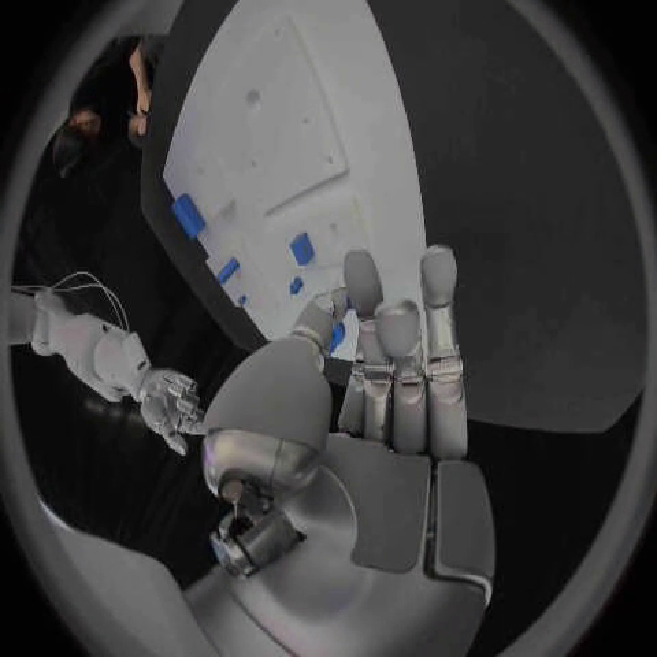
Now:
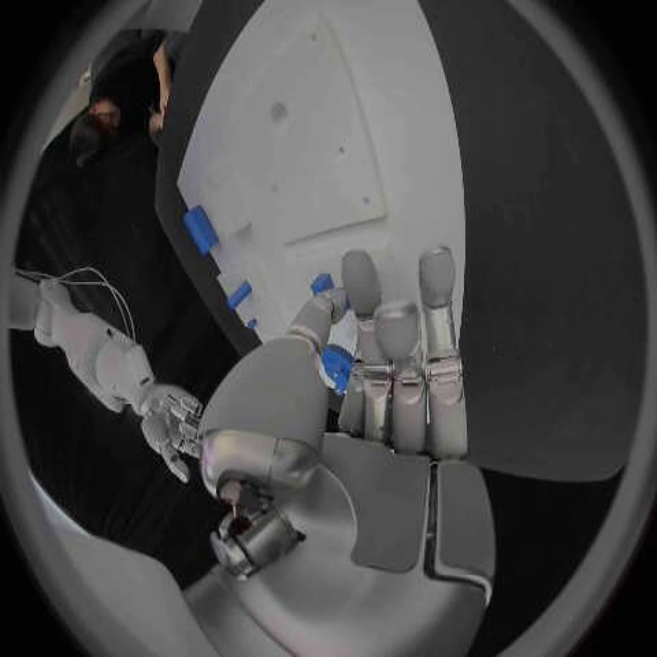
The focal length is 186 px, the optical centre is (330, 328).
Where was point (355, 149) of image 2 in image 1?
[316, 119]
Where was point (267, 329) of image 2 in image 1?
[255, 303]
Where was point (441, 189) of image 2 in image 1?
[393, 141]
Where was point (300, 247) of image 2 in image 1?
[279, 213]
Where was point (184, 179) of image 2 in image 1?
[169, 172]
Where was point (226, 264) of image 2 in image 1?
[213, 246]
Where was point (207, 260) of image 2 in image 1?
[195, 246]
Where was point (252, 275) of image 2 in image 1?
[238, 251]
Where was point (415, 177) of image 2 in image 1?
[369, 134]
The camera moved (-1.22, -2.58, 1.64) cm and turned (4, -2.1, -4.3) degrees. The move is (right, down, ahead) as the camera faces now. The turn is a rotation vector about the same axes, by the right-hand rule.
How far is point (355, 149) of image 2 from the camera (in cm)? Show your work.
Match in image 1: (316, 119)
Lens distortion: too large to triangulate
Depth: about 9.3 cm
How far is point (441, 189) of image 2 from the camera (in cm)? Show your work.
Match in image 1: (393, 141)
Lens distortion: too large to triangulate
Depth: about 8.7 cm
